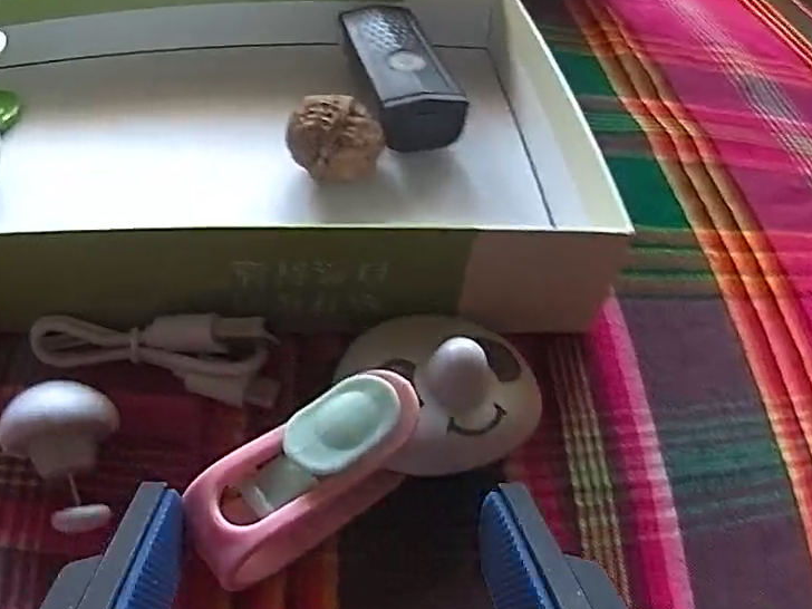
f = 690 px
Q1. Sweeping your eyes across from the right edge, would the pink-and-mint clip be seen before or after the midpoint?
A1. After.

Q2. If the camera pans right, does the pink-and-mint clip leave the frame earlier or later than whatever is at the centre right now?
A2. Earlier.

